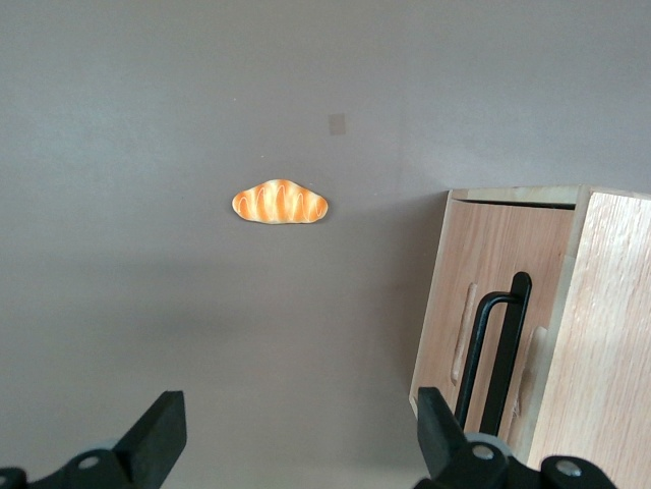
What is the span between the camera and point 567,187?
0.951 feet

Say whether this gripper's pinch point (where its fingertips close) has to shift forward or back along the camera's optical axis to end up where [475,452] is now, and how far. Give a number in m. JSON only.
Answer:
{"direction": "back", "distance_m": 0.061}

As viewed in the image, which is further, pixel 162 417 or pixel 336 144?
pixel 336 144

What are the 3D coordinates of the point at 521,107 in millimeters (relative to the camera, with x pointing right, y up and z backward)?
(282, 209, -574)

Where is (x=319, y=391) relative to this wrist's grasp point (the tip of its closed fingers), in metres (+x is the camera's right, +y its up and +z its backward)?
(-0.002, -0.174, -0.469)

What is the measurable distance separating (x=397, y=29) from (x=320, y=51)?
0.113 meters

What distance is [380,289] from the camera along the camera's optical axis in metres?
0.610

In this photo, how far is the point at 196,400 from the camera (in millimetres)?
635

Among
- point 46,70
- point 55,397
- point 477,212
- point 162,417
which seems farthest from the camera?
point 55,397

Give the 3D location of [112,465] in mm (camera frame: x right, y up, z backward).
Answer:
(-55, -55, -100)

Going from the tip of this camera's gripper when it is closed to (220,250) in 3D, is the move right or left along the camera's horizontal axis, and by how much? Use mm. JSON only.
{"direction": "left", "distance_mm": 153}

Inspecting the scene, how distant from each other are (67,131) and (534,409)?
2.212 feet

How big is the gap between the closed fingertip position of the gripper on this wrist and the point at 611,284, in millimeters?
237

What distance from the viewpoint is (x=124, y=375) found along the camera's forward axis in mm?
628

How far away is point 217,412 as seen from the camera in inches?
25.09

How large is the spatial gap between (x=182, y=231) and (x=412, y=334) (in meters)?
0.389

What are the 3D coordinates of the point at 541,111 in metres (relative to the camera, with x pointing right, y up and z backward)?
(0.312, 0.203, -0.575)

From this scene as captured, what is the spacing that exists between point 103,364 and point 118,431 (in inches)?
4.60

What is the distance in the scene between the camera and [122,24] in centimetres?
55.6

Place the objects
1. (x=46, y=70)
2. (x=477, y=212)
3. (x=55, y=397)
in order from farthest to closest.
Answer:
(x=55, y=397) > (x=46, y=70) > (x=477, y=212)

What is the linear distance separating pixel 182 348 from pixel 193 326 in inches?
1.64

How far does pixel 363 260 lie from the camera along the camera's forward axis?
604 mm

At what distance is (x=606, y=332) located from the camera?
0.277 m

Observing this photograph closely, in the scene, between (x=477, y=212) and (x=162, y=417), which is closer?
(x=162, y=417)

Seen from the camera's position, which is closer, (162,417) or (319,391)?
(162,417)

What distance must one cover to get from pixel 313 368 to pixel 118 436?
34.2 cm

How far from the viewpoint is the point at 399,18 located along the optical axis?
55.6 cm
